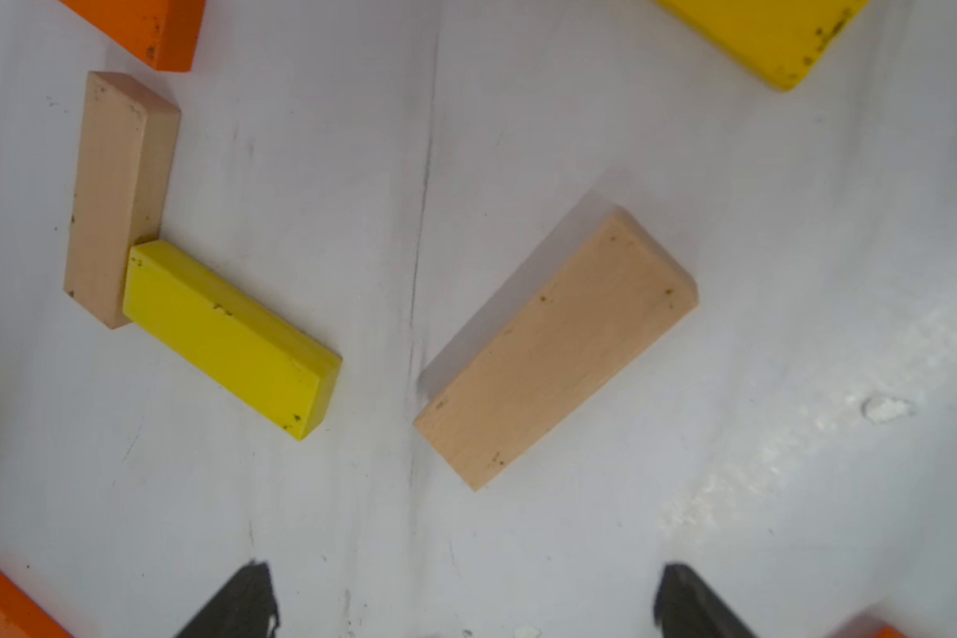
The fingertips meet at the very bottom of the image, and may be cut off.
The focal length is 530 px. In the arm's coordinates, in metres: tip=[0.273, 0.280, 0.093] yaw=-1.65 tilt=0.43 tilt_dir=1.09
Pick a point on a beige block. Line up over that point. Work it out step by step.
Beige block: pixel (557, 347)
Where the gripper would land: (555, 418)
Offset right in the picture ~ -0.001 m
Offset up in the picture ~ 0.020 m
Picture right, in the arm's axes = (cos(yaw), sin(yaw)) = (cos(-1.65), sin(-1.65)) = (-0.079, -0.997)
Picture up, in the arm's axes = (-sin(yaw), cos(yaw)) = (0.997, -0.079)
Move = offset right * picture right + offset up * picture up = -0.001 * (-0.079, -0.997) + 0.020 * (0.997, -0.079) = (0.020, -0.001) m
Goal = tip + move = (0.273, 0.280) + (0.020, -0.001) = (0.293, 0.279) m
Distance to move = sqrt(0.020**2 + (-0.001)**2) = 0.02002 m
Lined up before the move (within 0.02 m)? 0.02002 >= 0.02, so no
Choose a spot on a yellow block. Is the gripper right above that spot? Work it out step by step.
Yellow block: pixel (229, 335)
Where the gripper would land: (555, 418)
Offset right in the picture ~ -0.120 m
Offset up in the picture ~ 0.007 m
Picture right, in the arm's axes = (cos(yaw), sin(yaw)) = (cos(-1.65), sin(-1.65)) = (-0.079, -0.997)
Picture up, in the arm's axes = (-sin(yaw), cos(yaw)) = (0.997, -0.079)
Move = offset right * picture right + offset up * picture up = -0.120 * (-0.079, -0.997) + 0.007 * (0.997, -0.079) = (0.016, 0.119) m
Goal = tip + move = (0.273, 0.280) + (0.016, 0.119) = (0.289, 0.399) m
Distance to move = sqrt(0.016**2 + 0.119**2) = 0.120 m
Lined up (within 0.02 m)? 0.120 >= 0.02, so no
